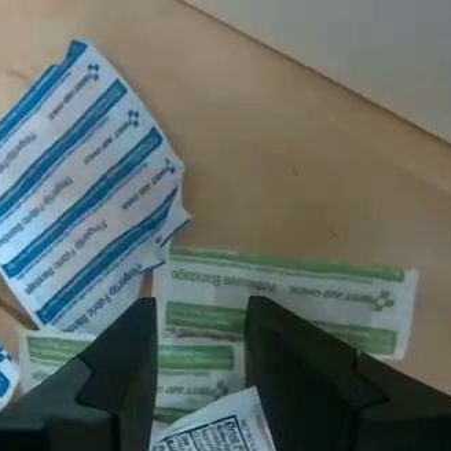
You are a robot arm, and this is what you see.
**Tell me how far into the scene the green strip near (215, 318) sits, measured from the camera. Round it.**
About 11 cm.

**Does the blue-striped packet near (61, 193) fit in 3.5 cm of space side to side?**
no

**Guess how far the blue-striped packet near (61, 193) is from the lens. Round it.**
Approximately 12 cm.

